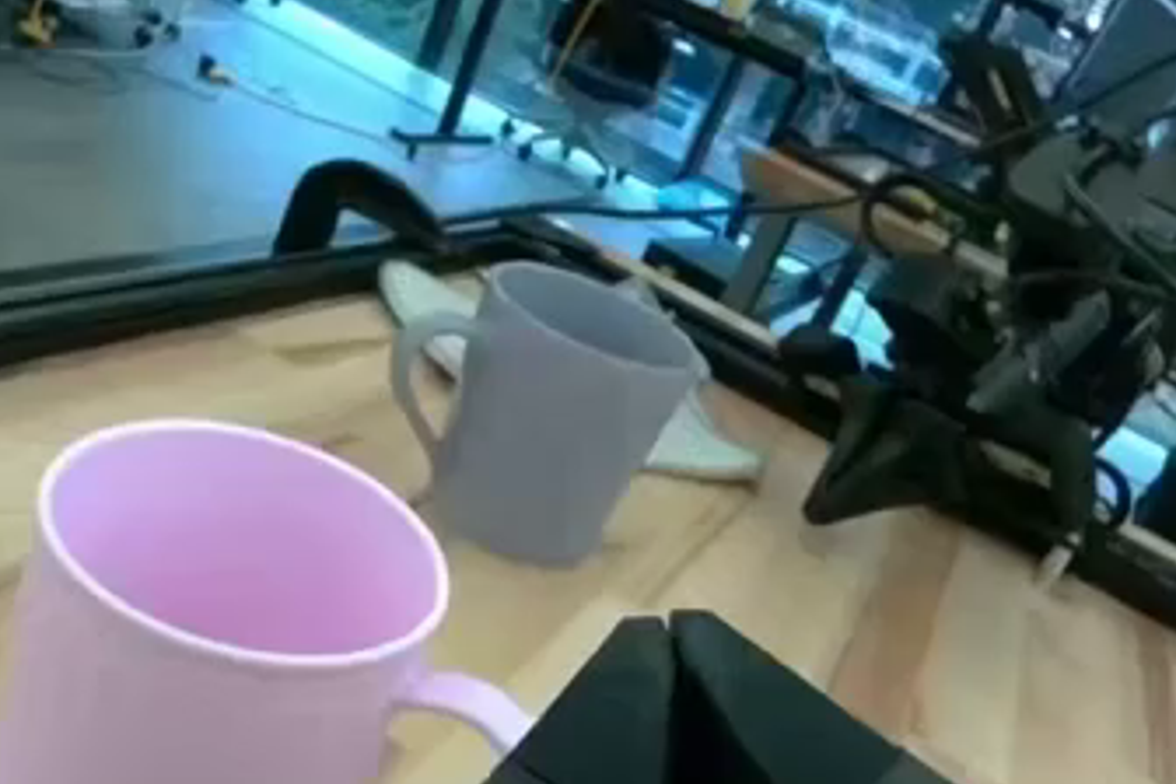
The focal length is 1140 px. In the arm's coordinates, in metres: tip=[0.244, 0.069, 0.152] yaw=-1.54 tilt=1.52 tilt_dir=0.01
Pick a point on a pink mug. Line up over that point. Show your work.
Pink mug: pixel (229, 659)
Going straight down, the gripper lands: below the picture
Offset right in the picture ≈ -0.044 m
Offset up in the picture ≈ 0.079 m
Picture right, in the arm's axes = (cos(yaw), sin(yaw)) = (cos(-1.54), sin(-1.54)) = (0.031, -1.000)
Picture up, in the arm's axes = (-sin(yaw), cos(yaw)) = (1.000, 0.031)
Move = offset right × picture right + offset up × picture up = -0.044 × (0.031, -1.000) + 0.079 × (1.000, 0.031) = (0.078, 0.046) m
Goal = tip + move = (0.244, 0.069) + (0.078, 0.046) = (0.322, 0.115) m
Distance to move = √(0.078² + 0.046²) = 0.091 m
Lined up before moving (within 0.02 m)? 0.091 ≥ 0.02, so no
